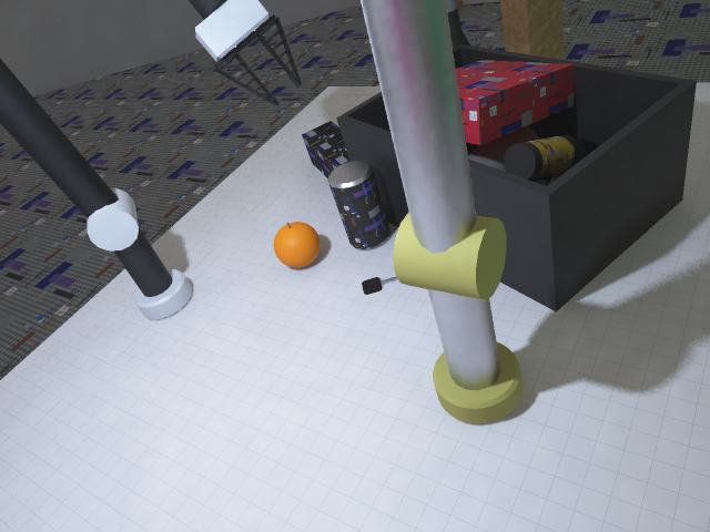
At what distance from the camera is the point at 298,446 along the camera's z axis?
62.7 centimetres

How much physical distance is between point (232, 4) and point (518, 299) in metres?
0.528

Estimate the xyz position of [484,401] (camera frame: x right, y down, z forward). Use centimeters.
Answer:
(12.9, 13.6, 56.5)

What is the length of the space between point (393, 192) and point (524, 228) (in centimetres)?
24.7

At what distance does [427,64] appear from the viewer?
1.207 feet

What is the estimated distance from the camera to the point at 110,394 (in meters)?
0.772

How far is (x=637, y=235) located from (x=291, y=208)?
0.558 metres

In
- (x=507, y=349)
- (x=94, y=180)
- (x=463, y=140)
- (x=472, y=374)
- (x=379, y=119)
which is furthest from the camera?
(x=379, y=119)

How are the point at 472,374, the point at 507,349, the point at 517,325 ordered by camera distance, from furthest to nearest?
the point at 517,325 → the point at 507,349 → the point at 472,374

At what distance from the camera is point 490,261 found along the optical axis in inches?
18.64

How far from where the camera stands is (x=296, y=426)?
64.8 centimetres

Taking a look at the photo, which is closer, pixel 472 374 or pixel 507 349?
pixel 472 374

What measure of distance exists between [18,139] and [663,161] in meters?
0.779

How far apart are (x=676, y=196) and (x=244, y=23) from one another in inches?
24.03

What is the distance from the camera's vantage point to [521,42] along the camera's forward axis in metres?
2.084

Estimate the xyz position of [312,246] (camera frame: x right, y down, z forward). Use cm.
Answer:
(-6.3, -2.9, 83.6)

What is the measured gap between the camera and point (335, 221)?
3.085ft

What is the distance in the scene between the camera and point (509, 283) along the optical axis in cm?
71.6

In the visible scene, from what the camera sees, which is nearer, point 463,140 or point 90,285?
point 463,140

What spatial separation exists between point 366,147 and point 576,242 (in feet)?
1.071

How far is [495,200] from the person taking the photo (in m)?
0.640

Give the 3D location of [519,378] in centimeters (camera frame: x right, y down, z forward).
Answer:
(16.9, 11.5, 57.9)
